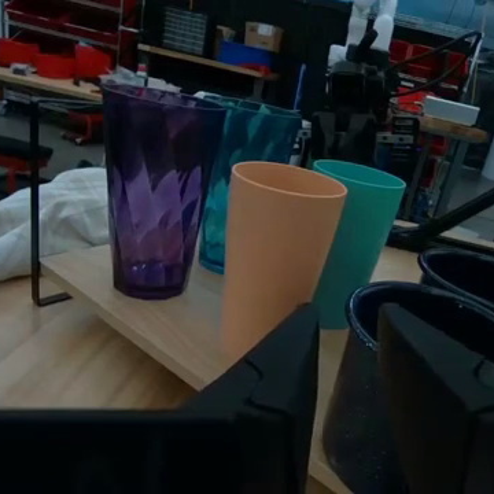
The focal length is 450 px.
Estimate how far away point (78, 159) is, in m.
3.800
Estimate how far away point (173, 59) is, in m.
4.820
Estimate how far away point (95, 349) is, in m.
0.368
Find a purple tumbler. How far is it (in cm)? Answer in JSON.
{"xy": [163, 125], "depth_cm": 30.7}
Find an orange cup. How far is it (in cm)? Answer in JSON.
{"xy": [286, 198], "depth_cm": 25.9}
